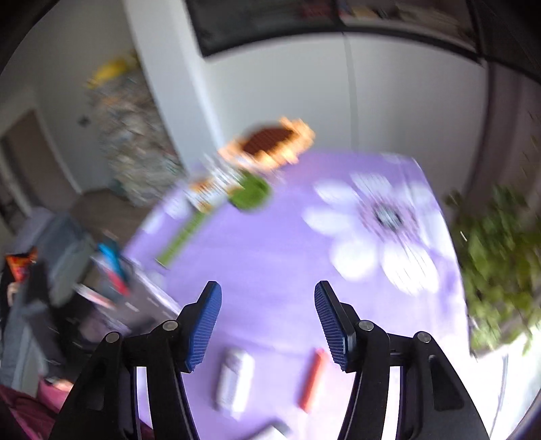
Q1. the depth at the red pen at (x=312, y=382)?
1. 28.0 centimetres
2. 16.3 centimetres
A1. 2. 16.3 centimetres

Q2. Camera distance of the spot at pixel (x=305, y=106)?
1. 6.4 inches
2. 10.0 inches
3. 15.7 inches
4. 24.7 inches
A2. 4. 24.7 inches

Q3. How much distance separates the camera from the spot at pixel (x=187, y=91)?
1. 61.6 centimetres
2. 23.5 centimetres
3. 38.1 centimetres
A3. 1. 61.6 centimetres

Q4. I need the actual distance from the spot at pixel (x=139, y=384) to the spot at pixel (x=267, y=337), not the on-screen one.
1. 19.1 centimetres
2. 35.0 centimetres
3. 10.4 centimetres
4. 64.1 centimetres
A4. 1. 19.1 centimetres

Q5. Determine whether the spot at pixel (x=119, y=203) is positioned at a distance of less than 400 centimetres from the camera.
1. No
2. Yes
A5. 2. Yes

